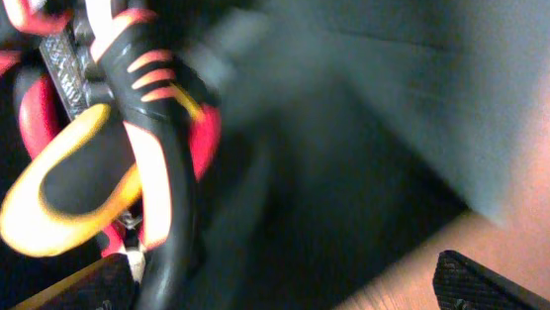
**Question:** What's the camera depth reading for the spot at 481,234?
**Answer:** 301 mm.

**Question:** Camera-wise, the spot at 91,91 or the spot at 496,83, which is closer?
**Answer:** The spot at 91,91.

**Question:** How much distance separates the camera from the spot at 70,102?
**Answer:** 124 mm.

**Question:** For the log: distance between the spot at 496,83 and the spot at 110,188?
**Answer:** 248 mm.

